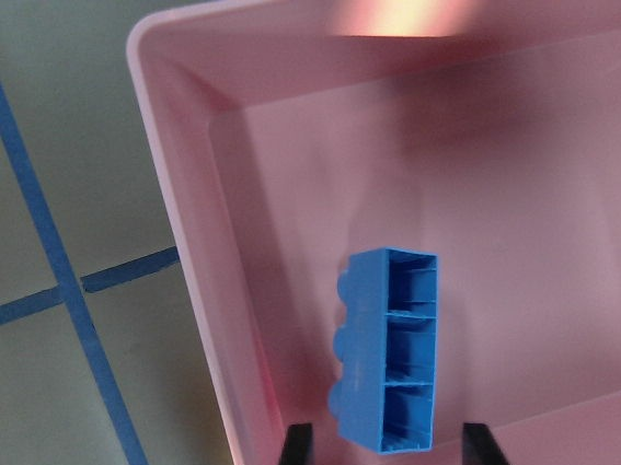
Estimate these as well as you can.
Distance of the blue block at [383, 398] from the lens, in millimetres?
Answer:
242 mm, roughly.
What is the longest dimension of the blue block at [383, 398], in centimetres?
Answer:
About 9.8 cm.
